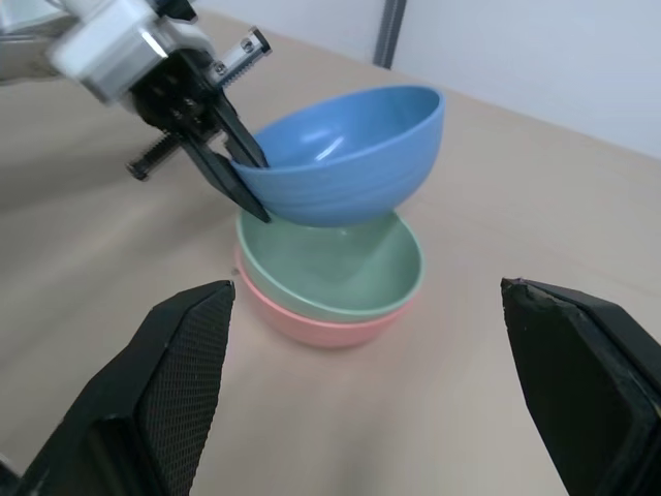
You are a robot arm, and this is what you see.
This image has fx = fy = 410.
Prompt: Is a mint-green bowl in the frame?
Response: yep

